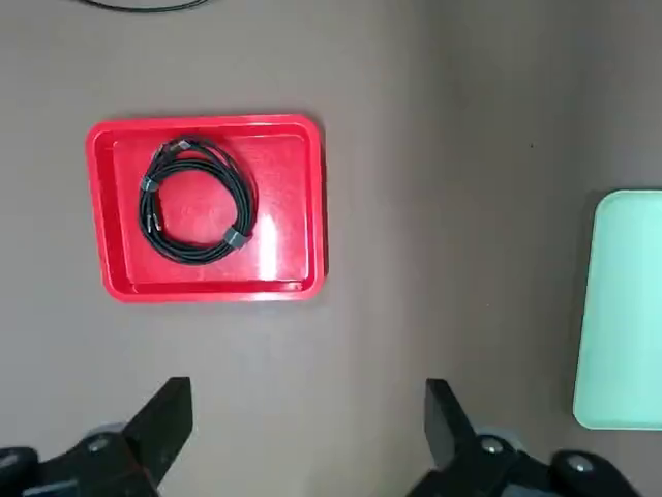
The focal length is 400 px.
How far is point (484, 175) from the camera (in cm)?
58.5
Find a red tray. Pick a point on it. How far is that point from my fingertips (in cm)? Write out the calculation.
Where the fingertips would meet: pixel (311, 384), depth ≈ 15.6 cm
Red tray: pixel (295, 207), depth ≈ 60.0 cm
Forward = object depth − fingertip depth = 60.0 − 15.6 = 44.4 cm
Right of the fingertips ≈ -4.8 cm
Down from the fingertips ≈ -12.0 cm
Distance = √(forward² + right² + down²) = √(44.4² + (-4.8)² + (-12.0)²) = 46.2 cm
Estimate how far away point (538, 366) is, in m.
0.63
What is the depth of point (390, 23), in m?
0.55
